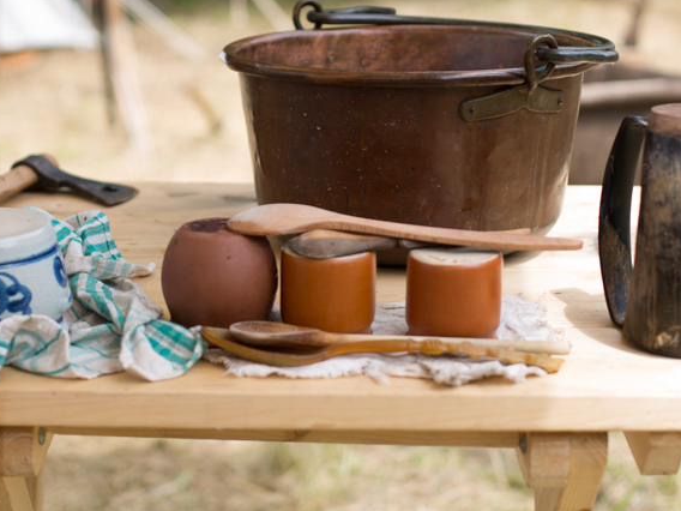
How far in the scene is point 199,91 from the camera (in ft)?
11.9

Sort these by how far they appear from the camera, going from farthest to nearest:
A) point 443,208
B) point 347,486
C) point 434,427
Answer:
point 347,486 > point 443,208 > point 434,427

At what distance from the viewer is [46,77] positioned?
455 centimetres

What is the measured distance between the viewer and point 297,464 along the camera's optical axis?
1.83 meters

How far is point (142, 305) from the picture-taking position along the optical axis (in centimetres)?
82

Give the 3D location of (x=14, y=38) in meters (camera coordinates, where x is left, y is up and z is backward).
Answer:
(1.83, 1.22, -4.59)

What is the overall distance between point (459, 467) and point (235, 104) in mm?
2716

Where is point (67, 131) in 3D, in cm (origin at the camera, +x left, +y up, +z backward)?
(124, 56, -371)

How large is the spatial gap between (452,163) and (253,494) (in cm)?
111

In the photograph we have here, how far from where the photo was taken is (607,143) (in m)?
2.08

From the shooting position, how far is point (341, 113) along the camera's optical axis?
0.87 meters

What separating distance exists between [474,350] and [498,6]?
18.1 ft

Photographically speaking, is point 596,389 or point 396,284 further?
point 396,284

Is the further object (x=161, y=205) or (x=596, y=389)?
(x=161, y=205)

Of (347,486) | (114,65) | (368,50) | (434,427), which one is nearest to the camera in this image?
(434,427)

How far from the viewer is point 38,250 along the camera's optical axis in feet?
2.46

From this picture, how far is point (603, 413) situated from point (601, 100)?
141cm

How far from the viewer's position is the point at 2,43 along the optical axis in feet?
14.9

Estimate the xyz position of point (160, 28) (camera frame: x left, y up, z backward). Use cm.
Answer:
(115, 145, -522)

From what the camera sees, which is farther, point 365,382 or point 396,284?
point 396,284

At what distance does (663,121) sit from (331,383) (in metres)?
0.37

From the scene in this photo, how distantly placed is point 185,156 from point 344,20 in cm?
234

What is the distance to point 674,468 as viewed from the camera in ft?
2.50
